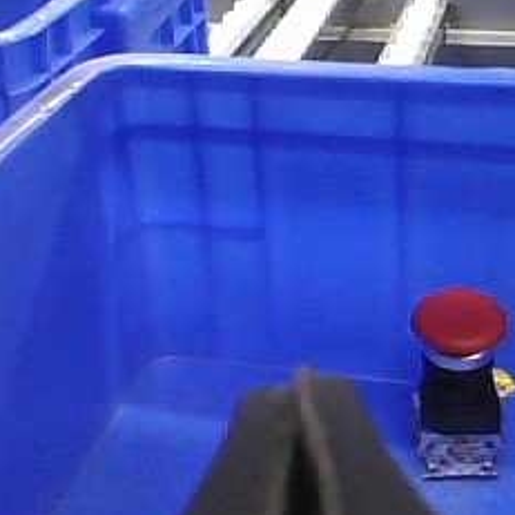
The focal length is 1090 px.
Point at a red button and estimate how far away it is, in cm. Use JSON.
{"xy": [458, 322], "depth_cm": 42.3}
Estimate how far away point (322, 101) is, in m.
0.448
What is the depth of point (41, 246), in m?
0.422
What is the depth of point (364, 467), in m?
0.093
